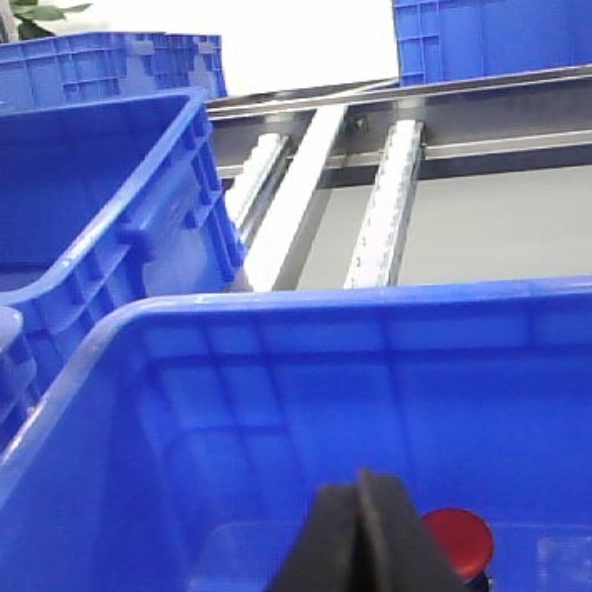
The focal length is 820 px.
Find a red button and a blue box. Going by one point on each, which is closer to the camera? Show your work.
Red button: pixel (461, 532), depth ≈ 37.9 cm
Blue box: pixel (94, 65), depth ≈ 146.3 cm
Comparison: 37.9 < 146.3
Closer: red button
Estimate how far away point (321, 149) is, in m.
0.943
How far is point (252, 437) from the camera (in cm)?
45.9
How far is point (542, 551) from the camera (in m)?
0.450
